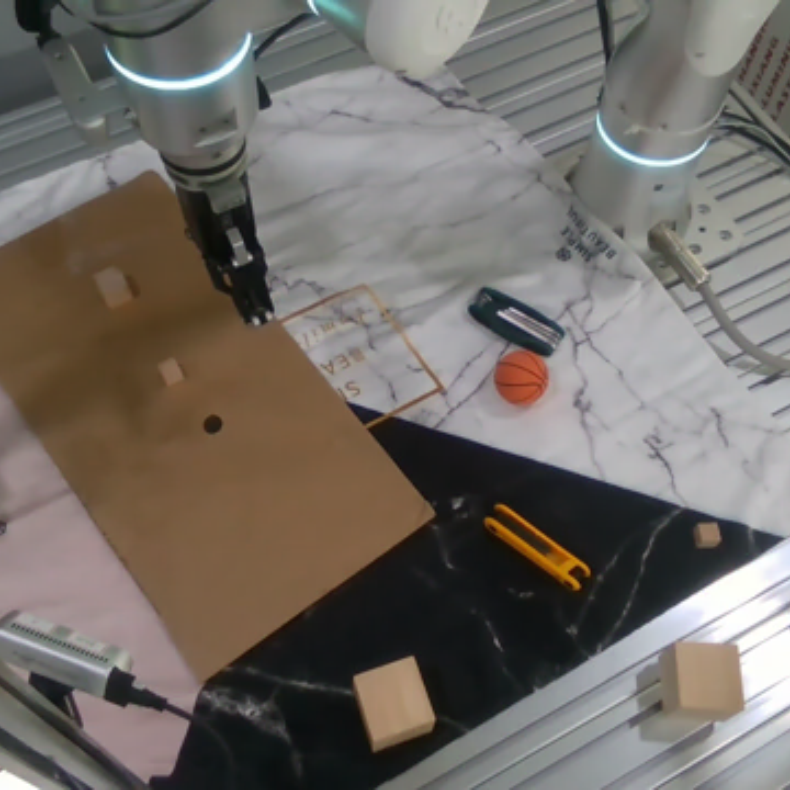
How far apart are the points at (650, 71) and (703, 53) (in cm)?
6.0
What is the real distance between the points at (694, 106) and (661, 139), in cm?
5.1
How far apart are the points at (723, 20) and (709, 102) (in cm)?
12.5
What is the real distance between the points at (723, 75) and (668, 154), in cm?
10.5
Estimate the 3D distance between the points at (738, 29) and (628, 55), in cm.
11.6
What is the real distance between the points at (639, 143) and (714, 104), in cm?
8.3
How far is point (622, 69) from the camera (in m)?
1.021
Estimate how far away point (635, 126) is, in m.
1.047
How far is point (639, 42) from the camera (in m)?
0.985
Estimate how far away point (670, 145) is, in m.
1.056
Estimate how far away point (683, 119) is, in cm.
102.3
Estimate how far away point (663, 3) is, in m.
0.921
